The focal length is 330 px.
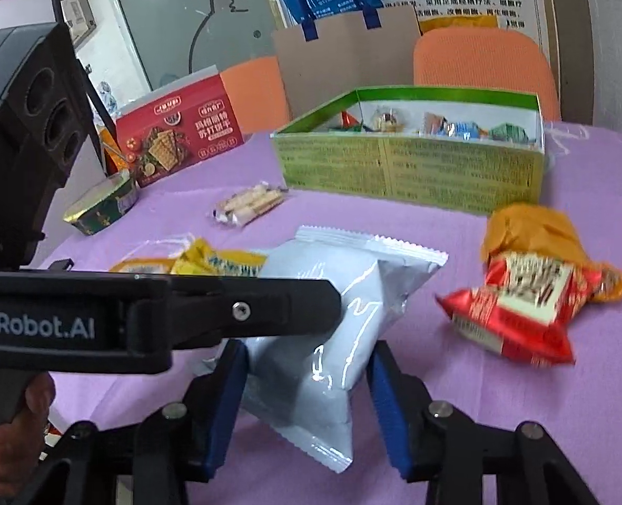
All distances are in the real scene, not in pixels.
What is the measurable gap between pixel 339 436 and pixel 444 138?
0.749 ft

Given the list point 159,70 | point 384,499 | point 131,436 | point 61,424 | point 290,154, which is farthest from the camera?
point 159,70

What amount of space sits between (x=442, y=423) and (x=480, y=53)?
809 millimetres

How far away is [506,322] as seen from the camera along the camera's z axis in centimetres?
13.7

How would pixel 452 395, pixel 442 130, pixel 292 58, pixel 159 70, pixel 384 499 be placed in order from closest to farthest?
pixel 384 499, pixel 452 395, pixel 442 130, pixel 292 58, pixel 159 70

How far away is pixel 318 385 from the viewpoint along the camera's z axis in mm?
107

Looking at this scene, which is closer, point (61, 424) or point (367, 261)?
point (367, 261)

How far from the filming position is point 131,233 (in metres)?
0.421

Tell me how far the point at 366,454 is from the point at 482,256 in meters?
0.151

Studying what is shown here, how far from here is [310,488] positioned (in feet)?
0.420

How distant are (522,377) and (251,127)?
1085 mm

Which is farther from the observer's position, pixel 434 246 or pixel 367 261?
pixel 434 246

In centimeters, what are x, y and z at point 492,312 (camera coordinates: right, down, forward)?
(9.3, 3.0, 14.6)

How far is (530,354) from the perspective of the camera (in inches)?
4.91

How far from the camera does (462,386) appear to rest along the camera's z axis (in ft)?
0.494

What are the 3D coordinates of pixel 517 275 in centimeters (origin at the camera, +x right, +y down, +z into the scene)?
(12.6, 1.2, 16.8)

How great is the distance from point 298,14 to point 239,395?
1.048 meters

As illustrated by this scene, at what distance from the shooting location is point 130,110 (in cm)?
54.4

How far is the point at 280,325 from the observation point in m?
0.098

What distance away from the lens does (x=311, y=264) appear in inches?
5.14

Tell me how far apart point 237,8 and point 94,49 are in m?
1.102

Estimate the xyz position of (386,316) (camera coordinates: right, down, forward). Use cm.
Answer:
(2.7, 2.3, 11.4)

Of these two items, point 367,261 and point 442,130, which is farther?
point 442,130
